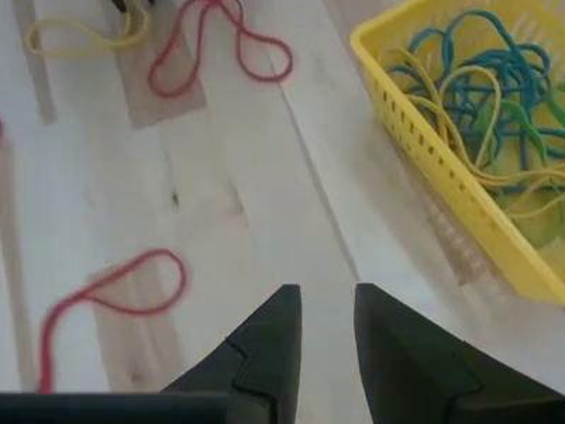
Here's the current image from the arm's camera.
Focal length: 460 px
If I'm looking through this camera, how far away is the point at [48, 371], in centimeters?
22.7 centimeters.
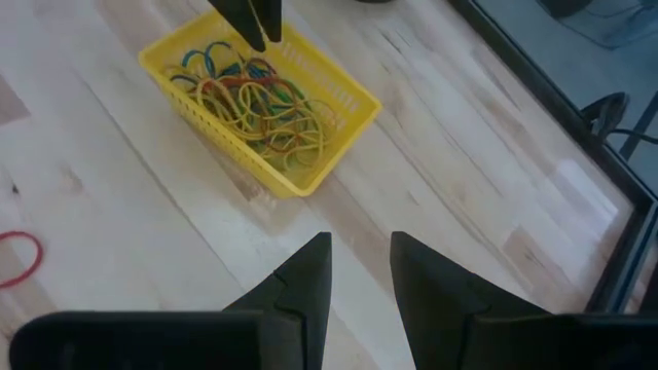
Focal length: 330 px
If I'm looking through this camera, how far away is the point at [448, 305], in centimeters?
6.6 centimeters.
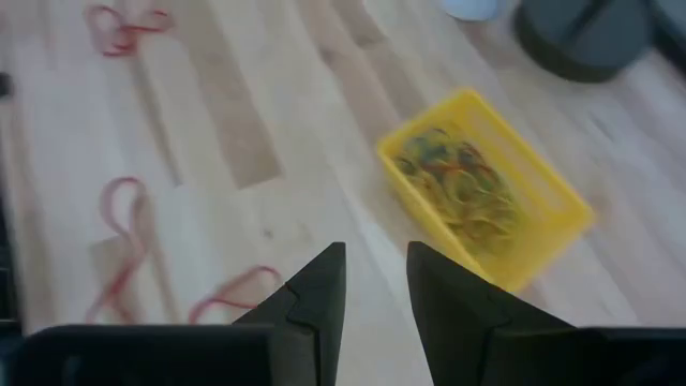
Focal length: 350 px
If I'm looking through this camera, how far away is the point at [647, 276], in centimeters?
32.7 centimeters.
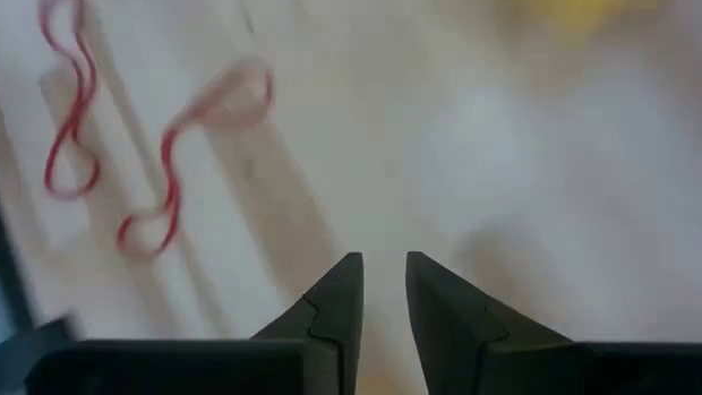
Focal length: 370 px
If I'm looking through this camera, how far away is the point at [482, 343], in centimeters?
5.9 centimeters.
